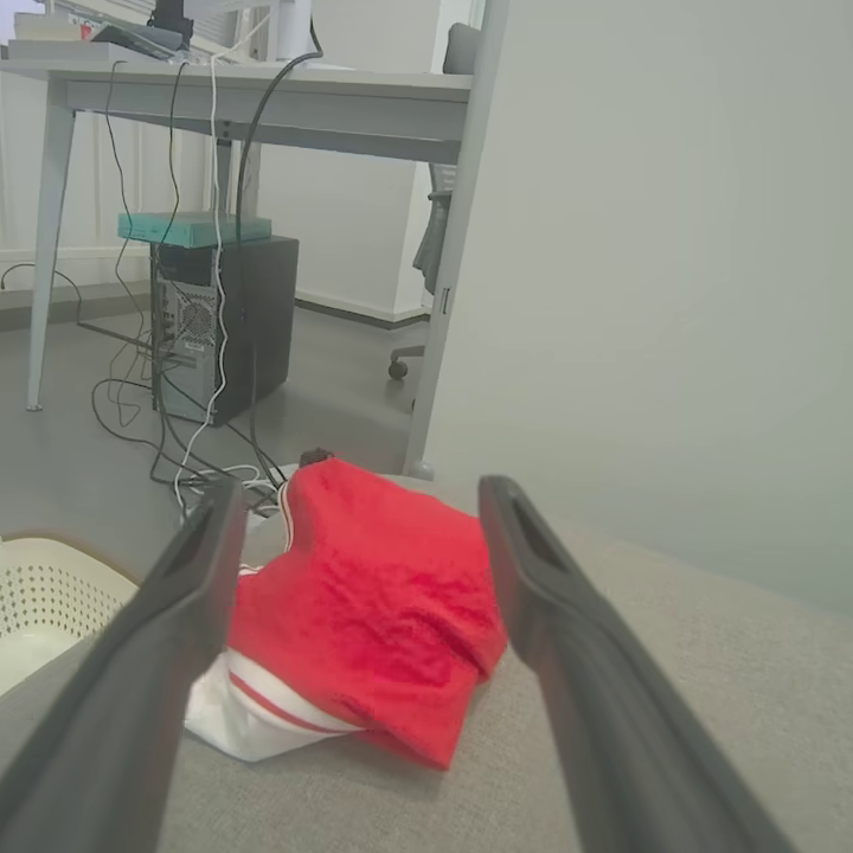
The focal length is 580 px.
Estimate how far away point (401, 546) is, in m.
0.286
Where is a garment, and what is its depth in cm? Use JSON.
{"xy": [363, 604], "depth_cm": 26.0}
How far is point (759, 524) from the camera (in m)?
0.685
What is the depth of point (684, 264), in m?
0.644
